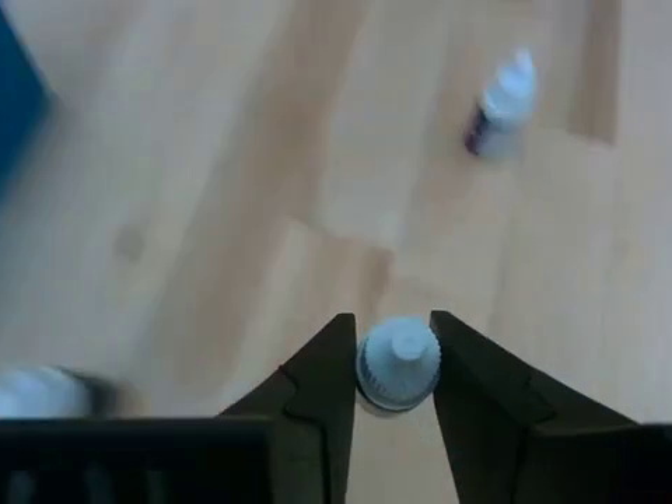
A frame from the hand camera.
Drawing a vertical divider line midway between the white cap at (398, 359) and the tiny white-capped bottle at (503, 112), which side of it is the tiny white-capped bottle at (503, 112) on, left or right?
Right
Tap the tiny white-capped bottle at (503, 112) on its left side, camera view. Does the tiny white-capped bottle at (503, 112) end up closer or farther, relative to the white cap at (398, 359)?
Farther
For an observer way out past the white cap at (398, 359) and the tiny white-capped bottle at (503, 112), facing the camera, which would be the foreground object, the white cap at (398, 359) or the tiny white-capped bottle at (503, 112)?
The tiny white-capped bottle
